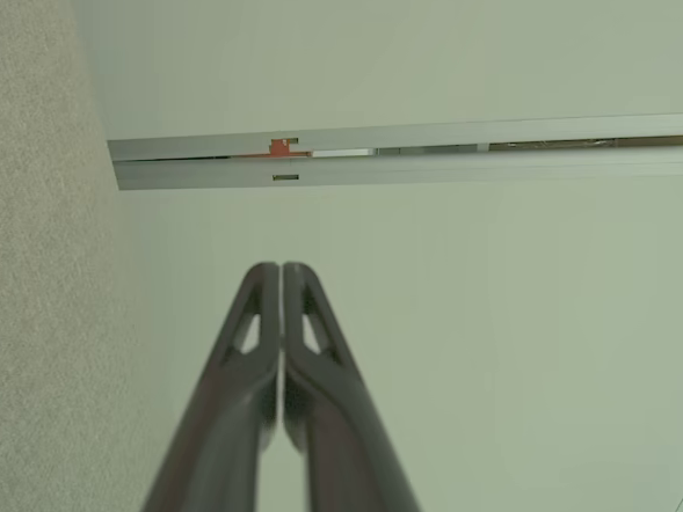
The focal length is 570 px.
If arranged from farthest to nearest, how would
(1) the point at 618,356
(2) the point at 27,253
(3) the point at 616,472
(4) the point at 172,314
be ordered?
(3) the point at 616,472
(1) the point at 618,356
(4) the point at 172,314
(2) the point at 27,253

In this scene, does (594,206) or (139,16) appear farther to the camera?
(594,206)

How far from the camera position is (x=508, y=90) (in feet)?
2.30

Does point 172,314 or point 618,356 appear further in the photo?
point 618,356

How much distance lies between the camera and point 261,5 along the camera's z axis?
2.057ft

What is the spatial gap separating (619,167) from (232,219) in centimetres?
50.7

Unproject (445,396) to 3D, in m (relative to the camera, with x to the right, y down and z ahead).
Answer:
(0.172, 0.235, 0.979)

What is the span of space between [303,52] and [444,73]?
16.8 centimetres

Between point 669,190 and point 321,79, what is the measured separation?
480mm

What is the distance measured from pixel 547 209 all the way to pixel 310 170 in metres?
0.32

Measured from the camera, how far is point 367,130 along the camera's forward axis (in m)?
0.72

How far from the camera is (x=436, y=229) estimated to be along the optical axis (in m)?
0.80

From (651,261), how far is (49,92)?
82.2cm

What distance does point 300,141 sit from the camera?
72.0 centimetres

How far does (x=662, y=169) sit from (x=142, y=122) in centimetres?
66.7

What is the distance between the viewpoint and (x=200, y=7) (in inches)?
24.51

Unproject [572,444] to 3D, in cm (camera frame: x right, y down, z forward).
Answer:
(40.5, 33.3, 106.1)

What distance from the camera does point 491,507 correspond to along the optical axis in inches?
45.26

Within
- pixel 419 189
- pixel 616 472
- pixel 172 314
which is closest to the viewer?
pixel 419 189

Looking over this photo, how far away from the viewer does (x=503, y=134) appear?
0.73m

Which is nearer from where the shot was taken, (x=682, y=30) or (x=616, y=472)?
(x=682, y=30)

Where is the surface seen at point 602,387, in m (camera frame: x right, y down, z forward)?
(0.423, 0.215, 0.986)

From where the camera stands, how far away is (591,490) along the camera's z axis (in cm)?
113.7
